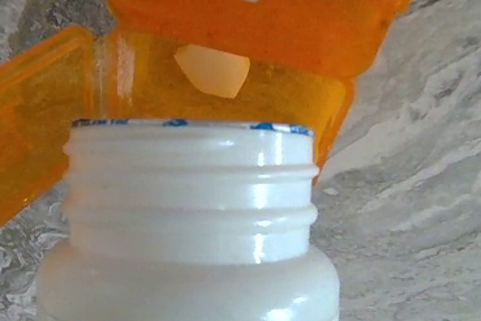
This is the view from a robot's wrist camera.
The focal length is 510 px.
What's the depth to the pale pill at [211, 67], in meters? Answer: 0.080
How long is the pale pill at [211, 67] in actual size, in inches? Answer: 0.4
